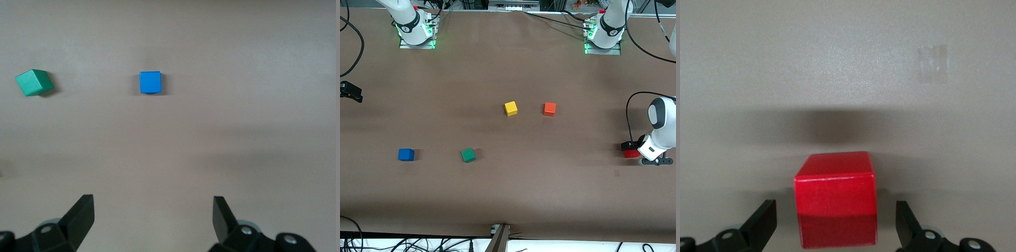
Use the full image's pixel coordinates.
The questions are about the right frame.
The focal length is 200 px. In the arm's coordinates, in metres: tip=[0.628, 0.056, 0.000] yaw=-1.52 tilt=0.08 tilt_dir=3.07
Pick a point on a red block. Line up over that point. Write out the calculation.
Red block: pixel (836, 198)
Going straight down, the gripper lands at: (837, 205)
Gap right in the image ≈ 0.002 m
Gap up in the image ≈ 0.026 m
Image right, in the arm's axes = (cos(yaw), sin(yaw)) = (cos(-1.52), sin(-1.52)) = (0.051, -0.999)
Image up, in the arm's axes = (-sin(yaw), cos(yaw)) = (0.999, 0.051)
Move = gap right × image right + gap up × image up = 0.002 × (0.051, -0.999) + 0.026 × (0.999, 0.051) = (0.026, -0.001) m
Goal = tip + move = (0.628, 0.056) + (0.026, -0.001) = (0.654, 0.055) m
Distance to move = √(0.026² + (-0.001)²) = 0.026 m
Lined up before the move (within 0.02 m)? 0.026 ≥ 0.02, so no
